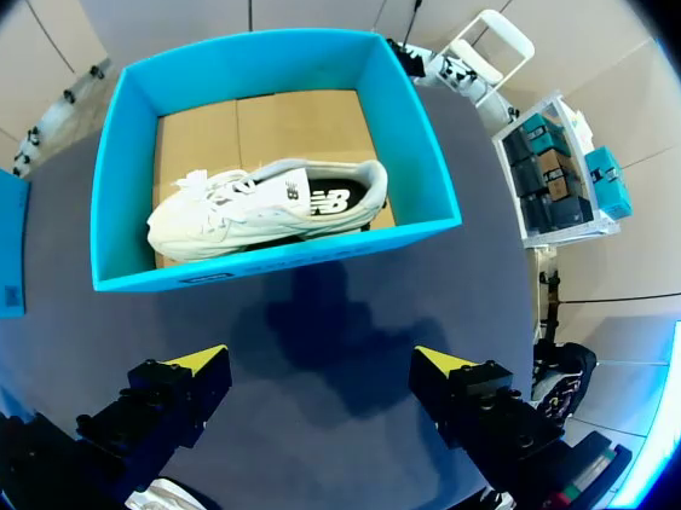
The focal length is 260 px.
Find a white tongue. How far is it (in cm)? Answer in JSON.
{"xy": [287, 190], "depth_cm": 24.4}
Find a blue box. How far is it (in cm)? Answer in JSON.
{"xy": [273, 61], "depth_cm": 28.5}
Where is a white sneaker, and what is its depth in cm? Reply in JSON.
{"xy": [223, 214], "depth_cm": 23.8}
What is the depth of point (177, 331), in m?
0.304
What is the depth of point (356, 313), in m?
0.346
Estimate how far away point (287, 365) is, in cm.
32.3
